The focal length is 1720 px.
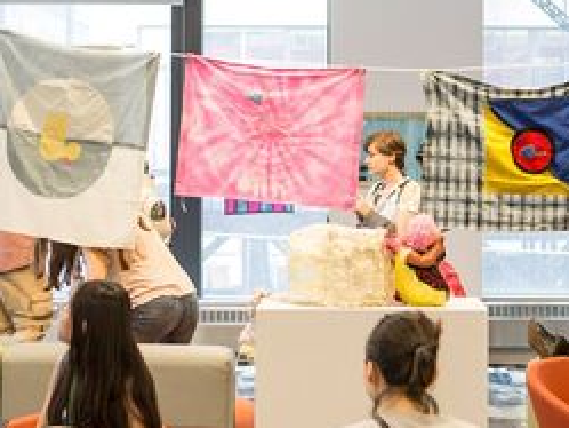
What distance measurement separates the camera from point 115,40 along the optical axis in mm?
12935

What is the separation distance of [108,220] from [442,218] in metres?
1.84

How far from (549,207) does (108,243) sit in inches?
91.6

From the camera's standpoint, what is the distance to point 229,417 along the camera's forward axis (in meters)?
7.33

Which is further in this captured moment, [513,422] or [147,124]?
[513,422]

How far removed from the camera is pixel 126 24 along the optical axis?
43.0 feet

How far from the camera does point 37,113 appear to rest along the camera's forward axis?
26.1 feet

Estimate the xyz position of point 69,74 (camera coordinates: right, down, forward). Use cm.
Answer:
(-99, -65, 799)

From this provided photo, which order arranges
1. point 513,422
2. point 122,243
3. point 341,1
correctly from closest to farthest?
point 122,243 < point 513,422 < point 341,1

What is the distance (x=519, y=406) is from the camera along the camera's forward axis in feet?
34.8

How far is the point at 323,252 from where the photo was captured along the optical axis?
666 centimetres

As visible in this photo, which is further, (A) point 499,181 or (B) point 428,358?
(A) point 499,181

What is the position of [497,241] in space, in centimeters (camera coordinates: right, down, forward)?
(160, 21, 1293)

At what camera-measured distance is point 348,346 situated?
21.6 feet

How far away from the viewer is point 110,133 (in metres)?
7.98

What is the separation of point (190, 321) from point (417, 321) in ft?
13.5

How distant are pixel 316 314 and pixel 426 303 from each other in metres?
0.47

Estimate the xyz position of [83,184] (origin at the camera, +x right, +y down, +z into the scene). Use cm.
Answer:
(-92, -14, 793)

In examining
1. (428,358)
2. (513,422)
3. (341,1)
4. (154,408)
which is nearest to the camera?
(428,358)

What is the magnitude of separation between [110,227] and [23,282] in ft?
4.71

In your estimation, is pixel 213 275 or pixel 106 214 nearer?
pixel 106 214

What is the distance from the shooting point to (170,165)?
519 inches

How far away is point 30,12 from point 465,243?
147 inches
